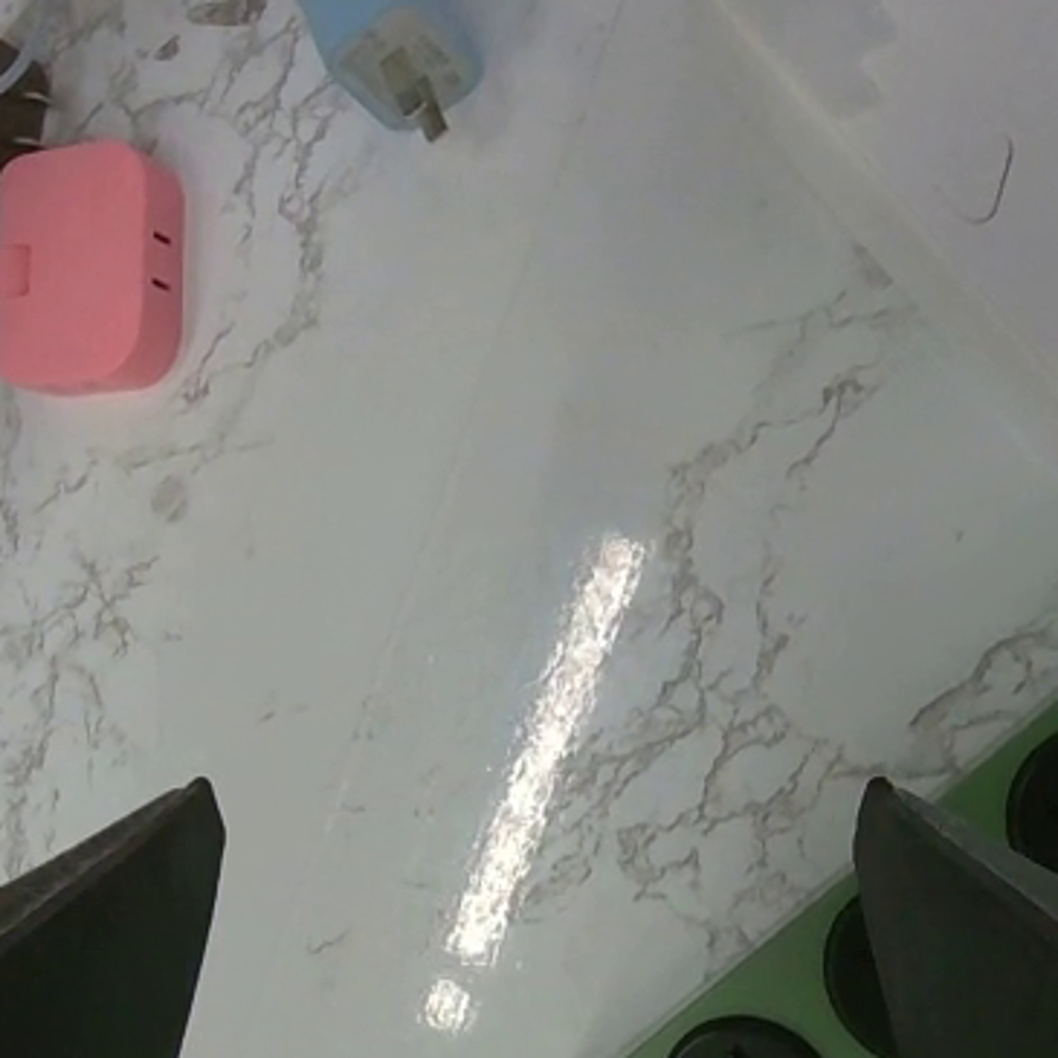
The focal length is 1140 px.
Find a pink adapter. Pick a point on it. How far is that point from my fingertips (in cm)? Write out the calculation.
Where the fingertips would meet: pixel (533, 816), depth ≈ 14.9 cm
Pink adapter: pixel (94, 213), depth ≈ 30.3 cm
Ahead = object depth − fingertip depth = 30.3 − 14.9 = 15.4 cm
Right of the fingertips ≈ -12.1 cm
Down from the fingertips ≈ -14.1 cm
Distance = √(ahead² + right² + down²) = √(15.4² + (-12.1)² + (-14.1)²) = 24.1 cm
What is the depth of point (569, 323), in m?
0.271
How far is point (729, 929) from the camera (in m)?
0.256
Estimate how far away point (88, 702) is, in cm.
32.3
